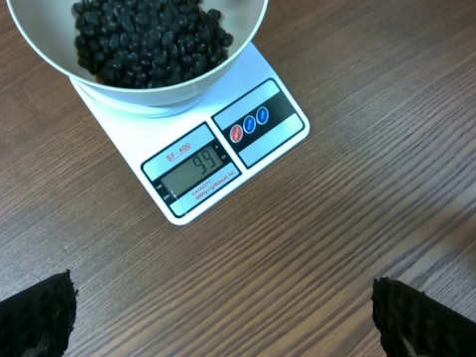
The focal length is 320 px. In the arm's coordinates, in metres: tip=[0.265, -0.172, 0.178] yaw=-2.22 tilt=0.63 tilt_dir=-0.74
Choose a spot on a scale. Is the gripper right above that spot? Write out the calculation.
Scale: at (196, 145)
Where the gripper would land: (216, 255)
Gap right in the picture ≈ -0.018 m
Gap up in the picture ≈ 0.092 m
Picture right, in the arm's axes = (cos(yaw), sin(yaw)) = (cos(-2.22), sin(-2.22)) = (-0.605, -0.797)
Picture up, in the arm's axes = (-sin(yaw), cos(yaw)) = (0.797, -0.605)
Move = gap right · picture right + gap up · picture up = -0.018 · (-0.605, -0.797) + 0.092 · (0.797, -0.605) = (0.084, -0.041) m
New position = tip + move = (0.265, -0.172) + (0.084, -0.041) = (0.349, -0.213) m
Length of the move = √(0.084² + (-0.041)²) = 0.093 m
Lined up (within 0.02 m)? 0.093 ≥ 0.02, so no
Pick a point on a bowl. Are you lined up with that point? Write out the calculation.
Bowl: at (45, 18)
Where the gripper would land: (216, 255)
Gap right in the picture ≈ -0.122 m
Gap up in the picture ≈ 0.165 m
Picture right, in the arm's axes = (cos(yaw), sin(yaw)) = (cos(-2.22), sin(-2.22)) = (-0.605, -0.797)
Picture up, in the arm's axes = (-sin(yaw), cos(yaw)) = (0.797, -0.605)
Move = gap right · picture right + gap up · picture up = -0.122 · (-0.605, -0.797) + 0.165 · (0.797, -0.605) = (0.205, -0.003) m
New position = tip + move = (0.265, -0.172) + (0.205, -0.003) = (0.470, -0.175) m
Length of the move = √(0.205² + (-0.003)²) = 0.205 m
Lined up (within 0.02 m)? 0.205 ≥ 0.02, so no
